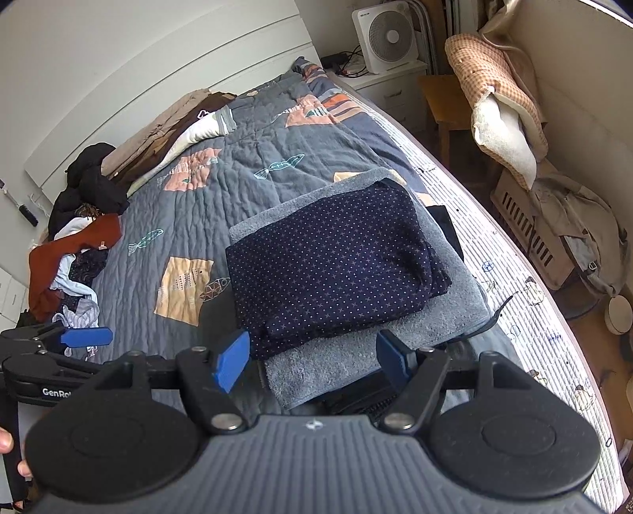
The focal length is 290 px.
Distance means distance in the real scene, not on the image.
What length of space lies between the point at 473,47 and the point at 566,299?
0.89 meters

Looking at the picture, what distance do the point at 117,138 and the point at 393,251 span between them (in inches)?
56.26

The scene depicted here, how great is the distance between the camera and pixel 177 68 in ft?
3.32

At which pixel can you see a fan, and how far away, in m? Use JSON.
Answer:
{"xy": [385, 35], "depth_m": 1.005}

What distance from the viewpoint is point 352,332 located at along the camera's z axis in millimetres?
377

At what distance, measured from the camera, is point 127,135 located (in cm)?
113.1

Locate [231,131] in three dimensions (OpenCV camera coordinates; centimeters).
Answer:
(-36.0, -58.4, 115.3)

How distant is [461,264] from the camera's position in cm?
38.0

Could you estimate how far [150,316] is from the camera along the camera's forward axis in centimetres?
70.5

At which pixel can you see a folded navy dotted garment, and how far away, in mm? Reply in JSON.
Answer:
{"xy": [332, 265], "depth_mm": 397}

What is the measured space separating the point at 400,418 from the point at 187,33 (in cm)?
147.3

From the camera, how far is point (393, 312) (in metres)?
0.34

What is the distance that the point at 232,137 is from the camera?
1.11 meters

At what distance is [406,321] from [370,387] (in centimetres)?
10.8

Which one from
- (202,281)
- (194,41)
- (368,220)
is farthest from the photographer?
(194,41)

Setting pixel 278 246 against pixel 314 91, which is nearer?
pixel 278 246

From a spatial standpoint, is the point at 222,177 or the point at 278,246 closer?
the point at 278,246

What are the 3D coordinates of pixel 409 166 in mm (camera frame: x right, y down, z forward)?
(248, -258, 705)

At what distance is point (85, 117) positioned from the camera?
962mm
